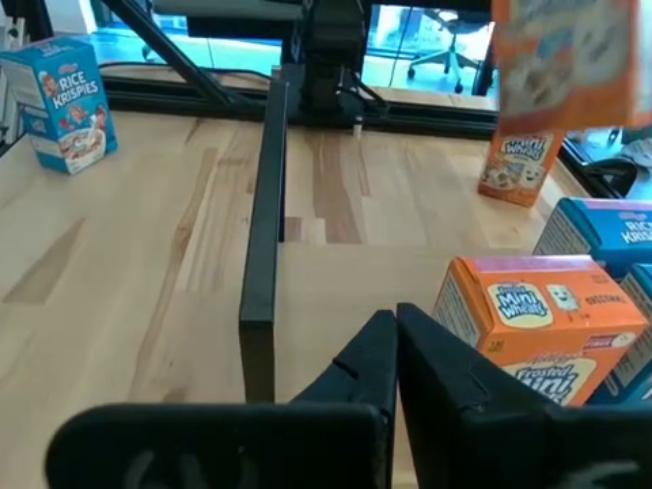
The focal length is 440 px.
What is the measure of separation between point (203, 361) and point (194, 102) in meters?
0.432

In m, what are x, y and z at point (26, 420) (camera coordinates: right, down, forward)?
(-0.190, 0.112, 0.292)

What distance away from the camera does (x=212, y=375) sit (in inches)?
12.83

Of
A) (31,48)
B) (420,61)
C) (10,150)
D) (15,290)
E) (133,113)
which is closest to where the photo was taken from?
(15,290)

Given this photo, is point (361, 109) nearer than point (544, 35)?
No

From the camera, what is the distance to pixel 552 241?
0.252m

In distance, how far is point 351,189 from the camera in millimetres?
532

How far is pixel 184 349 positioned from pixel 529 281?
0.851ft

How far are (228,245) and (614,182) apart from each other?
1.720ft

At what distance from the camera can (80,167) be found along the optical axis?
50.9 cm

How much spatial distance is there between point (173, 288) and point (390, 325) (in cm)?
33.2

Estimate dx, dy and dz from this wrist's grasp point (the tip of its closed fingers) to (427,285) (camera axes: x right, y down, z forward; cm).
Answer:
(6.4, 1.5, 24.6)

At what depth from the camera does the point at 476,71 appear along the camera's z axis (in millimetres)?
3295

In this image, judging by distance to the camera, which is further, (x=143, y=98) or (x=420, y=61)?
(x=420, y=61)

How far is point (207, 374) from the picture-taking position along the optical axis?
327 mm

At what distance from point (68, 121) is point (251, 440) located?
20.82 inches

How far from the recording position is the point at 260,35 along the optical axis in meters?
0.931

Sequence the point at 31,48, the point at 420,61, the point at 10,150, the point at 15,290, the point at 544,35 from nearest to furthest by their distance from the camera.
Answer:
1. the point at 544,35
2. the point at 15,290
3. the point at 31,48
4. the point at 10,150
5. the point at 420,61

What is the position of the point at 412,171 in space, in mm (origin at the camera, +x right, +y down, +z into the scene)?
(114, -96, 577)

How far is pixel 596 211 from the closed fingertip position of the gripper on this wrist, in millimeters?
185

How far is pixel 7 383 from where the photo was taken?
1.019 ft

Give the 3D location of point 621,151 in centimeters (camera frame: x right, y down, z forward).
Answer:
(200.9, -63.3, 285.7)

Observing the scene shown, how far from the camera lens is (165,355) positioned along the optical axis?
1.104ft

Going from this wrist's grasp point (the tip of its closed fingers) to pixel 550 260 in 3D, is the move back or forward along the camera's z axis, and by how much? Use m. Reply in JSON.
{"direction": "forward", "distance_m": 0.084}

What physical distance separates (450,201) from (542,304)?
1.221ft

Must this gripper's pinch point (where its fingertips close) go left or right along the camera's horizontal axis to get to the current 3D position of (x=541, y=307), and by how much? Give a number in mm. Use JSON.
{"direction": "right", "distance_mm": 68}
